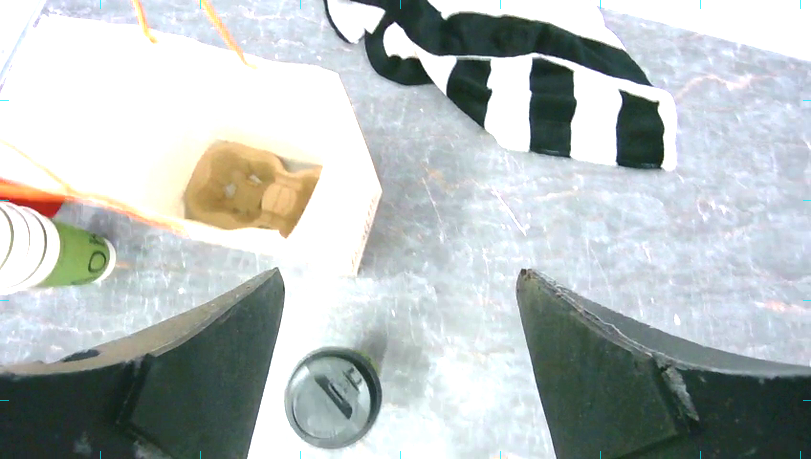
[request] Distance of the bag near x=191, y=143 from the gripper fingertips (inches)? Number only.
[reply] 15.6
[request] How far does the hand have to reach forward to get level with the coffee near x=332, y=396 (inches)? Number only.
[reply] 1.5
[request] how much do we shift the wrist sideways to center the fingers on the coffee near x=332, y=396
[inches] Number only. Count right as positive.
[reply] -2.5
